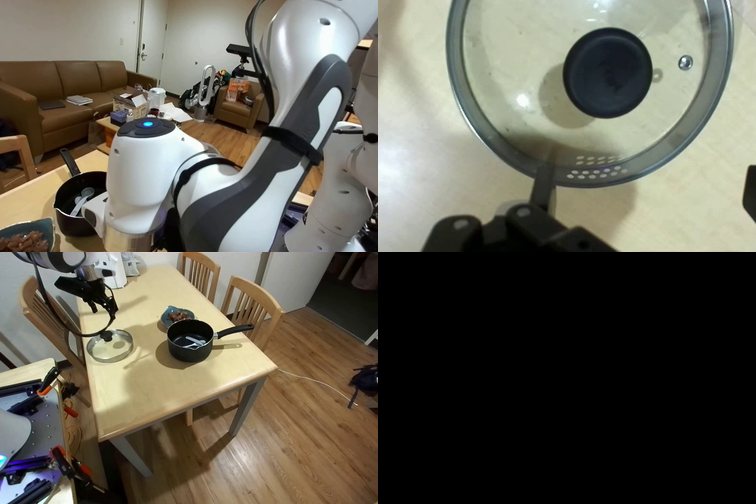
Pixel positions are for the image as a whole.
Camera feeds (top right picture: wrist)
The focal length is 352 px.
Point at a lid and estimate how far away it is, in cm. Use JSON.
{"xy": [608, 73], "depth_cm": 20.5}
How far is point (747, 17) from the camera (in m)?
0.295
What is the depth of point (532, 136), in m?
0.310
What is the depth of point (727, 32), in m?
0.269
